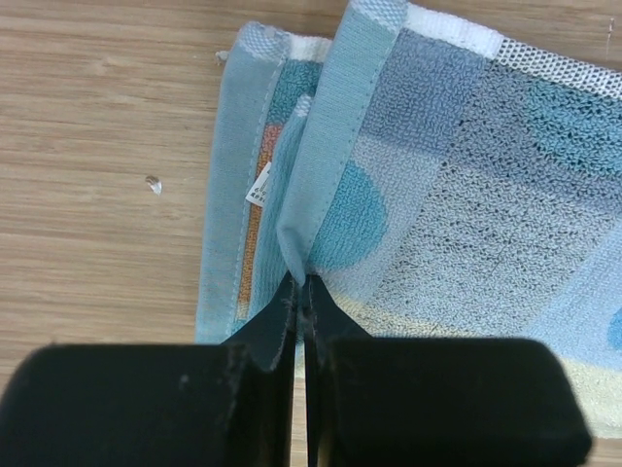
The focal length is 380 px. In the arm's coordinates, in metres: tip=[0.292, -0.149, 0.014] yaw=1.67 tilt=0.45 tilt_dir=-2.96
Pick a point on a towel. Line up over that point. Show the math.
Towel: at (445, 180)
Where the gripper would land: (303, 282)
Offset right in the image ≈ 0.047 m
Offset up in the image ≈ 0.044 m
Image right, in the arm's axes = (cos(yaw), sin(yaw)) = (cos(1.67), sin(1.67)) = (-0.099, 0.995)
Image up, in the arm's axes = (-sin(yaw), cos(yaw)) = (-0.995, -0.099)
Move = offset right × image right + offset up × image up = 0.047 × (-0.099, 0.995) + 0.044 × (-0.995, -0.099) = (-0.048, 0.042) m
New position = tip + move = (0.292, -0.149) + (-0.048, 0.042) = (0.244, -0.107) m
Distance to move = √((-0.048)² + 0.042²) = 0.064 m
Already lined up (within 0.02 m)? 0.064 ≥ 0.02, so no
